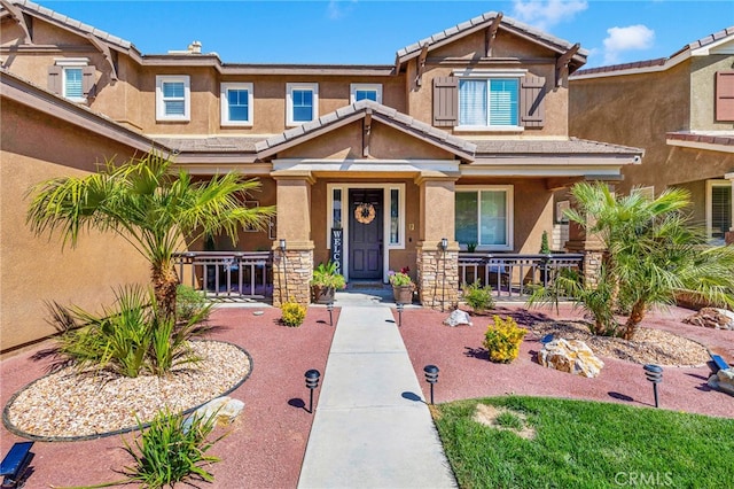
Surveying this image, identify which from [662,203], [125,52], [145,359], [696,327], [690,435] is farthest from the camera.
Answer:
[125,52]

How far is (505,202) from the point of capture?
1136 cm

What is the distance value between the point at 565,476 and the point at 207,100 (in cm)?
1256

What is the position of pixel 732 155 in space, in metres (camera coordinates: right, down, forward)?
(10.90, -2.65, 10.11)

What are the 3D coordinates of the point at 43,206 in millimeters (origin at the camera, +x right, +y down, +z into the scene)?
(-4979, -590, 5207)

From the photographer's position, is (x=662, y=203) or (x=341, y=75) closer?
(x=662, y=203)

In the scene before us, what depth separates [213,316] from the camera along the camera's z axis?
304 inches

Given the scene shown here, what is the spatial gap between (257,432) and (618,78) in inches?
711

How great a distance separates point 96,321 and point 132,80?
9.44 m

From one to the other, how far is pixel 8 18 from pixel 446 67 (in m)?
13.6

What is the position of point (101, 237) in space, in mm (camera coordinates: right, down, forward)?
(-5350, -150, 6828)

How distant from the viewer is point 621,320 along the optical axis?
297 inches

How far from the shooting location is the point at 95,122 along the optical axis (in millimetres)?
6312

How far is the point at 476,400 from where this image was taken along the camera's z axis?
13.7ft

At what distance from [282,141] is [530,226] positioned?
8.20 m

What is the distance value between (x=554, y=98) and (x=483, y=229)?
467 centimetres

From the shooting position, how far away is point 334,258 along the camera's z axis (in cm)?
1070

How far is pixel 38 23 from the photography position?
1051cm

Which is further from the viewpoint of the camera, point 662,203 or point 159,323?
point 662,203

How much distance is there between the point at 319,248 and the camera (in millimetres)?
10922

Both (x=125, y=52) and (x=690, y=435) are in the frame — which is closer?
(x=690, y=435)

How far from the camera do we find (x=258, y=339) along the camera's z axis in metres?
6.20

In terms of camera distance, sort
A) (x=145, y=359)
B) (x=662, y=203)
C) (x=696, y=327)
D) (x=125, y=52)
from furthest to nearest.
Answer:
(x=125, y=52)
(x=696, y=327)
(x=662, y=203)
(x=145, y=359)
